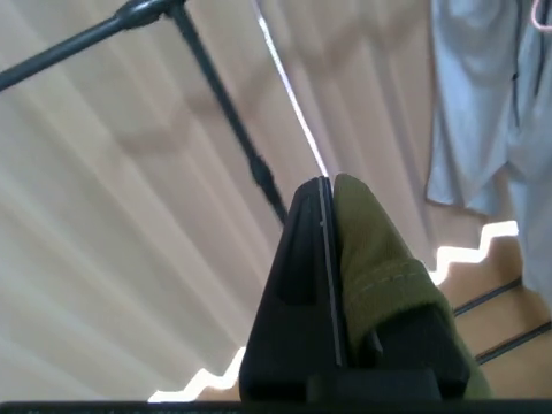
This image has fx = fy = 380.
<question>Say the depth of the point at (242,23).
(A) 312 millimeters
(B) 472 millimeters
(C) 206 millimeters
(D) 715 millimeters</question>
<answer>D</answer>
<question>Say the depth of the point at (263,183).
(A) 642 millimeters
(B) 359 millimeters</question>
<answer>A</answer>
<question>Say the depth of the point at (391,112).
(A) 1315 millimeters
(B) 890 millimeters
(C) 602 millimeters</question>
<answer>B</answer>
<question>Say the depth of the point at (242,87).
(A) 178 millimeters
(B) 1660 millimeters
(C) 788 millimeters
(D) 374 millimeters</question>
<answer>C</answer>
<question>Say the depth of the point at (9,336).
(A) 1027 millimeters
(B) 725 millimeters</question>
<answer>A</answer>
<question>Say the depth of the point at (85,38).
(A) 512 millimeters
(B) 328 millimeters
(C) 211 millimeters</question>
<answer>A</answer>
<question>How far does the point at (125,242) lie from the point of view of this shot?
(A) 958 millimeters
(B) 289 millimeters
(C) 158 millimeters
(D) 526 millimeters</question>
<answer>A</answer>
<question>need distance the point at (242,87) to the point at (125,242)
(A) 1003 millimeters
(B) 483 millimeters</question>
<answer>B</answer>
